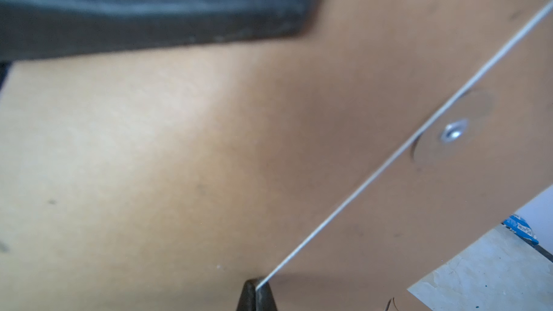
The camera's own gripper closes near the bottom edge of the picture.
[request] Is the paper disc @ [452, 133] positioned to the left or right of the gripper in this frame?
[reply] right
